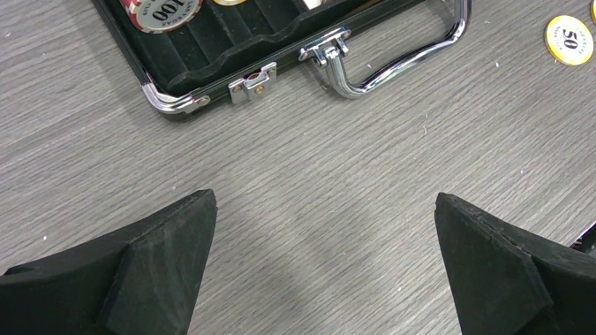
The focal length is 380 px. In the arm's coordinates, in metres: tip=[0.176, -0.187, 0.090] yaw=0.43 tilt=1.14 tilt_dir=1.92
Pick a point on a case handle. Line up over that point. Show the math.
Case handle: at (327, 49)
Going straight down, the gripper lands at: (301, 220)
Offset right in the picture ~ 0.008 m
Offset up in the picture ~ 0.091 m
Picture right, in the arm's axes = (cos(yaw), sin(yaw)) = (cos(0.43), sin(0.43)) = (0.909, 0.417)
Picture up, in the arm's axes = (-sin(yaw), cos(yaw)) = (-0.417, 0.909)
Move = offset right * picture right + offset up * picture up = 0.008 * (0.909, 0.417) + 0.091 * (-0.417, 0.909) = (-0.031, 0.086) m
Goal = tip + move = (0.176, -0.187) + (-0.031, 0.086) = (0.145, -0.101) m
Distance to move = sqrt((-0.031)**2 + 0.086**2) = 0.091 m
Lined up to begin with (within 0.02 m)? 0.091 >= 0.02, so no
